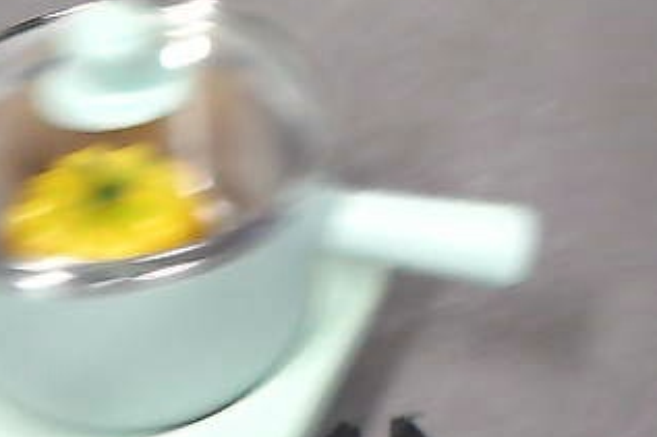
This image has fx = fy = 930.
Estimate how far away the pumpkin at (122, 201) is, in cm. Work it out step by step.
Real span ≈ 8.0 cm
Edge pixels: (4, 212), (207, 194)
Apparent span = √((207 - 4)² + (212 - 194)²) = 204 px
Depth = focal length × real span / apparent span = 930 × 8.0 / 204 = 36.5 cm
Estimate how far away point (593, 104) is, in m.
0.618
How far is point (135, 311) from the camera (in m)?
0.310
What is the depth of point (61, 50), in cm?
38.7
